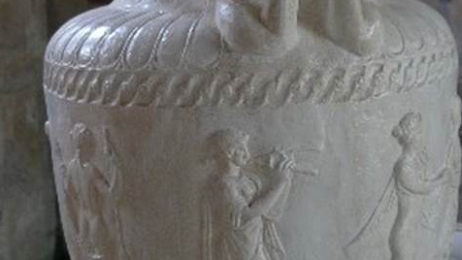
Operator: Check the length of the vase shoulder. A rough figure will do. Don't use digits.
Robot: Twenty-six centimetres.
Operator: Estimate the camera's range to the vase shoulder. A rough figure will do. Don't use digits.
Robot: Ninety-four centimetres.
